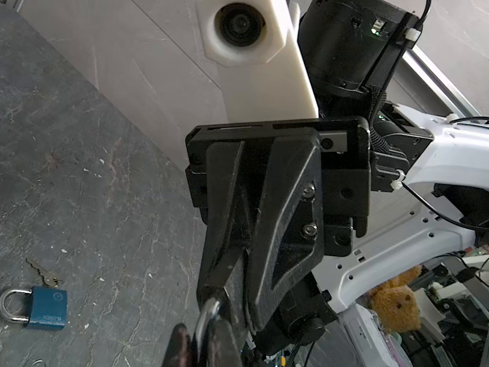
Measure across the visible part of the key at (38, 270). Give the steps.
True size ~ 4.4 cm
Opposite edges: (26, 259), (57, 287)
Apparent size = sqrt((57 - 26)**2 + (287 - 259)**2) = 42 px
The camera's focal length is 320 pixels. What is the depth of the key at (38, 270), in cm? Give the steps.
Depth = focal length * true size / apparent size = 320 * 4.4 / 42 = 33.5 cm
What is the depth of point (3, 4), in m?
0.669
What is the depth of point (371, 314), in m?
0.807
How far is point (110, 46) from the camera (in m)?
0.734
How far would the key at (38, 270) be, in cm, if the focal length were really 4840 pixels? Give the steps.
Depth = focal length * true size / apparent size = 4840 * 4.4 / 42 = 507.0 cm
